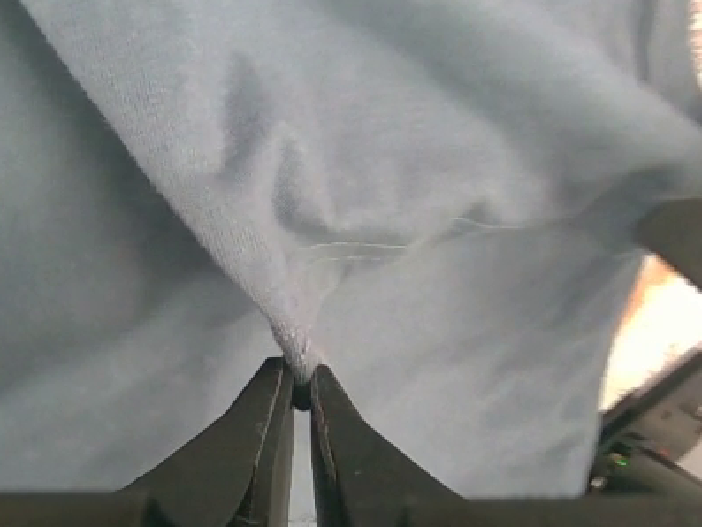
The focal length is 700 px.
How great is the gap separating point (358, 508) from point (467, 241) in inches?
6.78

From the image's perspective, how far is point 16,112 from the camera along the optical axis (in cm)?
13.4

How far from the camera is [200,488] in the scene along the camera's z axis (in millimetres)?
78

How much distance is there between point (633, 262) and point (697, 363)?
0.136 m

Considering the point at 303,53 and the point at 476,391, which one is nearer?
the point at 303,53

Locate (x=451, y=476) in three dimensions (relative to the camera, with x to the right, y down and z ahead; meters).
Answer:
(0.040, 0.085, 0.278)

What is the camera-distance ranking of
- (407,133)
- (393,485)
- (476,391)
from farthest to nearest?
(476,391) → (407,133) → (393,485)

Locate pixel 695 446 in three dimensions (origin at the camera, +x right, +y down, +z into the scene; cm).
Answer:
(21.1, 11.3, 43.4)

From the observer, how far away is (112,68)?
13.7 cm

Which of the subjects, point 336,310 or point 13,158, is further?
point 336,310

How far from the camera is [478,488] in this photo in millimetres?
288

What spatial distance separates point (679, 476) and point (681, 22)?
20.9cm

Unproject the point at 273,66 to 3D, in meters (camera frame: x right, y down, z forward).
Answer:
(-0.018, -0.046, 0.162)

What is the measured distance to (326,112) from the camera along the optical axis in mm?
175

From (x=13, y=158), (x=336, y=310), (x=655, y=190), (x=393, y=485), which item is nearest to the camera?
(x=393, y=485)

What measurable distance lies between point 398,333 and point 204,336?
7.3 cm

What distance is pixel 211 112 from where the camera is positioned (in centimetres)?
15.2

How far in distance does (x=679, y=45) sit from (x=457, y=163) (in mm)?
129

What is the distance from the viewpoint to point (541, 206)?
22.5 centimetres

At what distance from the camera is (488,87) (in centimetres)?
19.4

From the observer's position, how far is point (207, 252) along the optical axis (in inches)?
6.77

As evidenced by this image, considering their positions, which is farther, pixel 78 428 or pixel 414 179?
pixel 414 179

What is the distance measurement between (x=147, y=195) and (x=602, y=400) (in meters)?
0.234
